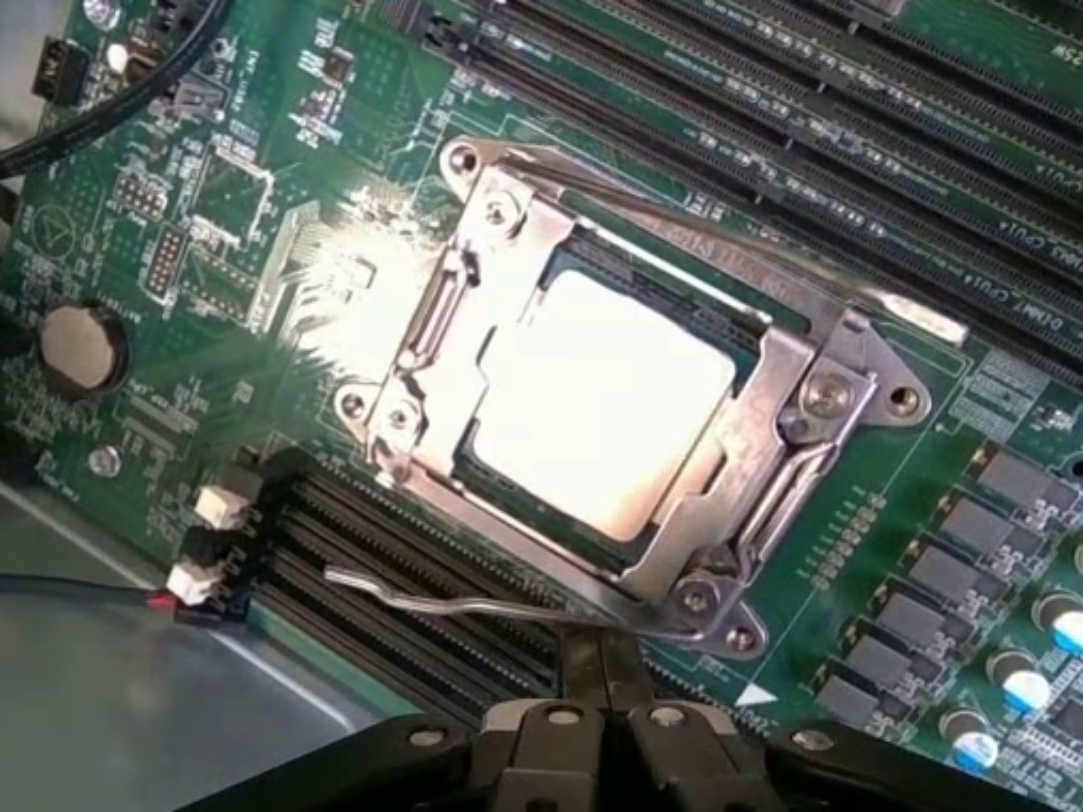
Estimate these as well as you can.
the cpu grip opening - 1.7in
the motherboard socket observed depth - 6.4in
